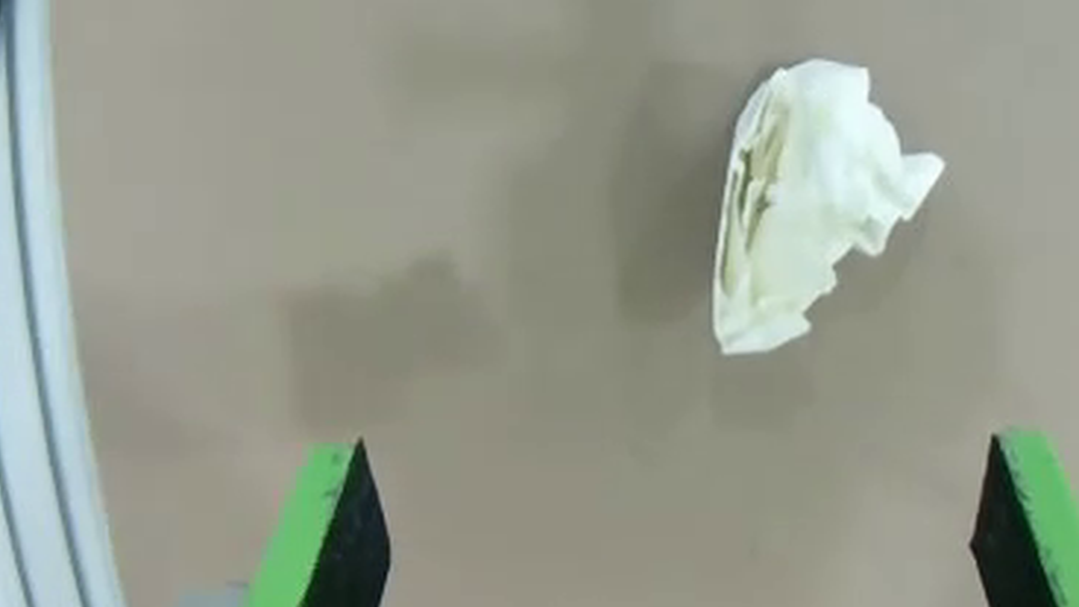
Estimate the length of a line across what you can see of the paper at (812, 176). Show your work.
True span: about 4.9 cm
Edges: (712, 285), (876, 108)
Span in the image = sqrt((876 - 712)^2 + (285 - 108)^2) = 241 px
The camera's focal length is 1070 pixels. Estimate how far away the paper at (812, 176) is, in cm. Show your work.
Depth = focal length * true span / span in the image = 1070 * 4.9 / 241 = 21.8 cm
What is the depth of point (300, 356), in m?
0.223
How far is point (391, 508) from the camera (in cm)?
22.6
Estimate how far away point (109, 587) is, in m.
0.359
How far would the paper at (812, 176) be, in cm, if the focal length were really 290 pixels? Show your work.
Depth = focal length * true span / span in the image = 290 * 4.9 / 241 = 5.9 cm
